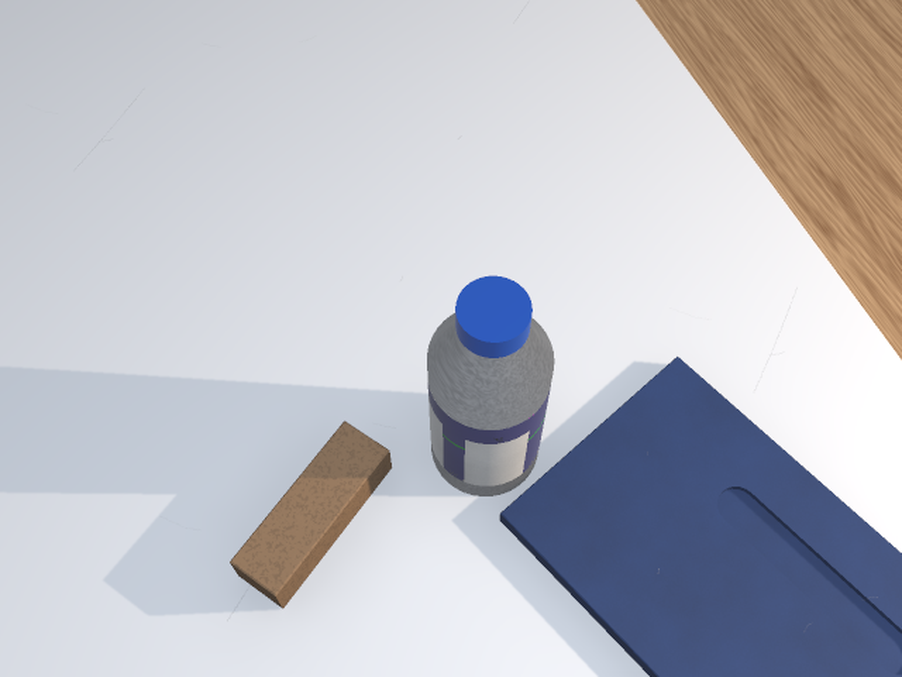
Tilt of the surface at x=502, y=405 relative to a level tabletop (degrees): 63°
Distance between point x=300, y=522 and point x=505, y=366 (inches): 5.3 inches
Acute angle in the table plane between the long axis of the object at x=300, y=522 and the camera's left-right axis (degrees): 55°
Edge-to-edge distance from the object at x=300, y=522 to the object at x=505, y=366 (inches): 0.8 inches
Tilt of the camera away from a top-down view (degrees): 28°
